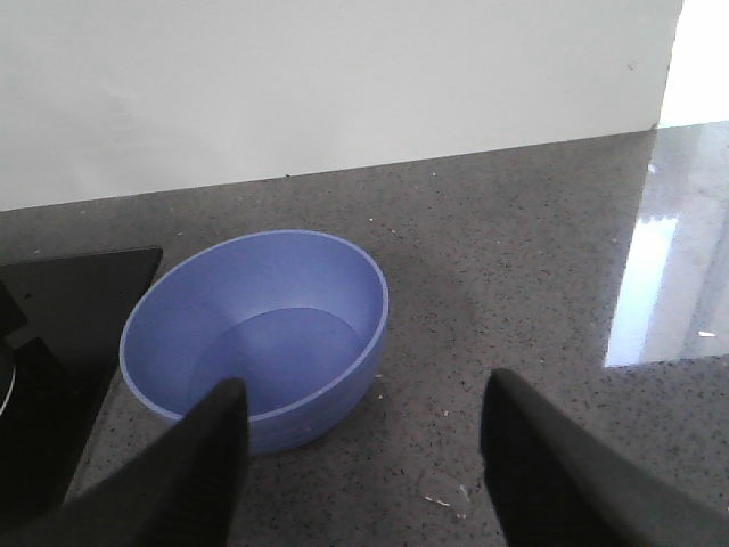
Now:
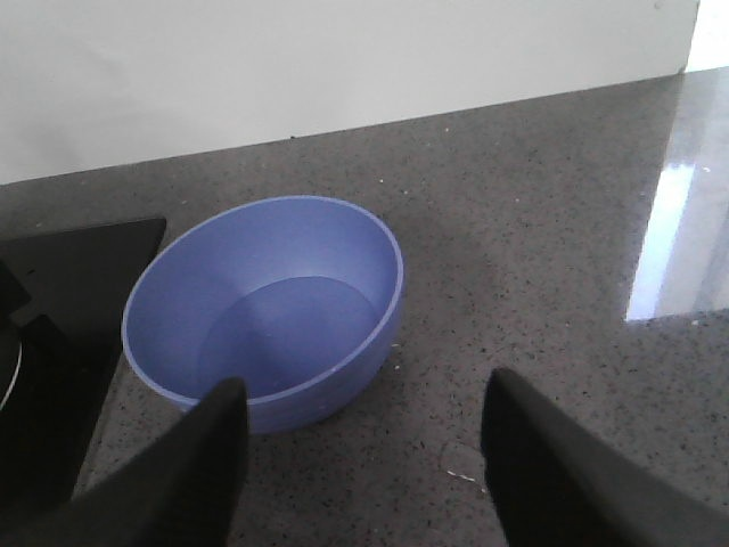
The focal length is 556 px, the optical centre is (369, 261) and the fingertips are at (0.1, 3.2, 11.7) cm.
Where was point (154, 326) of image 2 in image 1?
[150, 348]
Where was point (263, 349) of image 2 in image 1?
[253, 373]
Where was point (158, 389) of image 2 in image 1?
[152, 406]
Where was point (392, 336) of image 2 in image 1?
[376, 365]
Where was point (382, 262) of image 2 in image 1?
[368, 295]
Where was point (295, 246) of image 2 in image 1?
[287, 278]
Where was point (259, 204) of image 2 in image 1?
[254, 237]
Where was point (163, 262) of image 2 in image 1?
[162, 287]
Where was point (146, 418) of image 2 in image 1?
[135, 440]
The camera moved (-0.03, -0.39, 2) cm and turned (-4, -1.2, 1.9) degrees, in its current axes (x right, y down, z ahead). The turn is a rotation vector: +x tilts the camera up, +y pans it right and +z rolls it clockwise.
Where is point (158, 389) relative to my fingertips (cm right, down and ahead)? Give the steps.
In image 1: (152, 406)
Lens distortion: small
Without the rotation = (152, 406) rotated by (4, 1.2, -1.9) degrees = (173, 371)
Disparity in y = 371 − 389 = -18 px
Pixels from centre = 371 − 261 = 110 px
Depth = (focal length × move down − pixels from centre × move ahead) / disparity = (556 × (-0.39) − 110 × 2) / (-18) = (-216.84 − 220) / (-18) = -436.84 / (-18) = 24.3 cm
Right of the camera ≈ -9.1 cm
Down from the camera ≈ 5.5 cm
Offset = (right, down, depth) − fingertips = (-9.1, 5.5, 24.3) − (0.1, 3.2, 11.7) = (-9.2, 2.3, 12.6) cm
Between the fingers? no
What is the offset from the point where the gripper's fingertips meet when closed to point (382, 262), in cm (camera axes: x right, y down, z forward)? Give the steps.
In image 1: (368, 295)
Lens distortion: small
Without the rotation = (368, 295) rotated by (4, 1.2, -1.9) degrees = (380, 256)
Disparity in y = 256 − 262 = -6 px, too small to triangulate
Depth by eye ≈ 32.6 cm
Right of the camera = (x − centre x) × depth / focal length = (382 − 369) × 32.6 / 556 = 0.8 cm
Down from the camera = (y − centre y) × depth / focal length = (262 − 261) × 32.6 / 556 = 0.1 cm
Offset = (right, down, depth) − fingertips = (0.8, 0.1, 32.6) − (0.1, 3.2, 11.7) = (0.7, -3.1, 20.9) cm
Between the fingers? no
